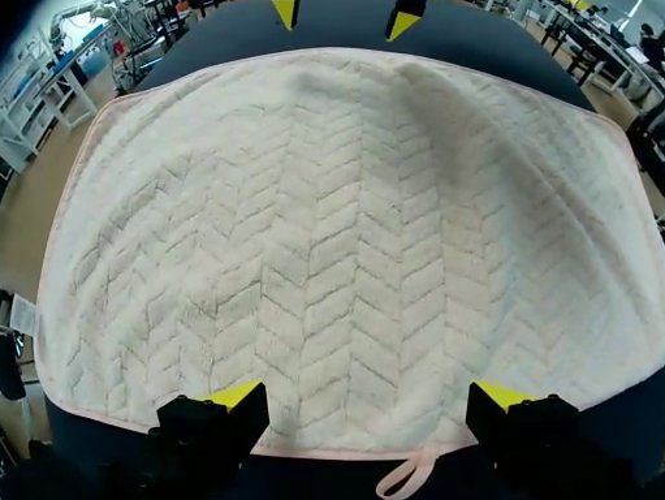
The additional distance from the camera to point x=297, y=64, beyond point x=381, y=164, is 4.6 cm.
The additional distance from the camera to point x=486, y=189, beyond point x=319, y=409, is 4.2 cm.
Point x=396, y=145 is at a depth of 17.7 cm.
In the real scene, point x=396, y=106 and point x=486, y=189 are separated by 9.4 cm, point to point.
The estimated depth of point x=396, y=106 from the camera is 19.2 cm.
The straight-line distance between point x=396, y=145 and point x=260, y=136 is 9.4 cm.
